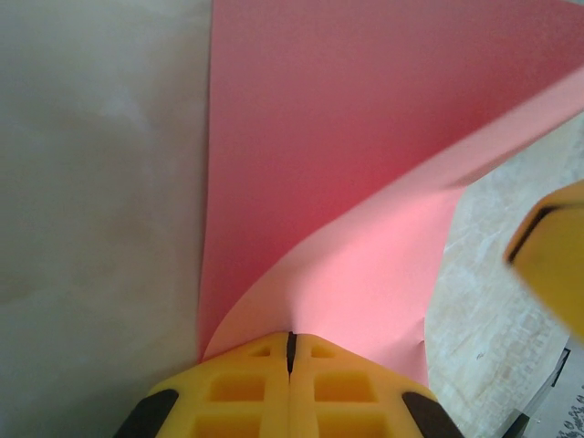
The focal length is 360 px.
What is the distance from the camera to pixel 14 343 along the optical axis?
4.6 cm

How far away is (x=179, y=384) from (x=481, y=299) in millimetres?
155

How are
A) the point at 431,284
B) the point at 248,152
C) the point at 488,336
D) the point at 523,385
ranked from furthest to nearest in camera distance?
the point at 523,385
the point at 488,336
the point at 431,284
the point at 248,152

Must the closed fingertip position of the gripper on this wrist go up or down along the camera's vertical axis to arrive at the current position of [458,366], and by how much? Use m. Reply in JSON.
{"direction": "down", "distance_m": 0.042}

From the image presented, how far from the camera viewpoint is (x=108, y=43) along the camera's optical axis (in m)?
0.04

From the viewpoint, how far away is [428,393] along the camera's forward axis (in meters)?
0.06

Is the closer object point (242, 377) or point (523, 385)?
point (242, 377)

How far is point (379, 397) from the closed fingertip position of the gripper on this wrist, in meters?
0.04

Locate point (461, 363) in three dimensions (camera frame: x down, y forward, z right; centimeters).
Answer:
(7.6, 19.0, 9.4)

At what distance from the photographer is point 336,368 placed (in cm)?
7.2

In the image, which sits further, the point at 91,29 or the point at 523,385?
the point at 523,385

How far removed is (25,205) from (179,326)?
0.03 m

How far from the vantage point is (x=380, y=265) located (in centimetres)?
10.2

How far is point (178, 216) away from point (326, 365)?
44 mm

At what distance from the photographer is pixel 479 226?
0.14 meters

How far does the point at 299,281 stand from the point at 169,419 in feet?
0.13

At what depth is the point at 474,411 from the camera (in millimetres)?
258

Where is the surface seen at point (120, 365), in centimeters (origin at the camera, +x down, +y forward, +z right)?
(2.3, 5.7, -2.7)

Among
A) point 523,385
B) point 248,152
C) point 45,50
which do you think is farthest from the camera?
point 523,385

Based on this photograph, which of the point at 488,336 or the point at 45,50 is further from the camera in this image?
the point at 488,336

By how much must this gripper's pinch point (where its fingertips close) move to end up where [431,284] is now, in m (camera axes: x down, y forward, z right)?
(-0.012, 0.032, 0.050)

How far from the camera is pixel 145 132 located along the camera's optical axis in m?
0.05

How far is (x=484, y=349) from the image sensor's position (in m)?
0.21

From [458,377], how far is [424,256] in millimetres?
122

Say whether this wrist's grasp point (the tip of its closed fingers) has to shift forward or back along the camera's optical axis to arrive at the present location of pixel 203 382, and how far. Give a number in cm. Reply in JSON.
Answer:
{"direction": "back", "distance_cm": 2.7}

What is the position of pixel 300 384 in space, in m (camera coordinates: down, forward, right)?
(0.030, 0.066, 0.003)
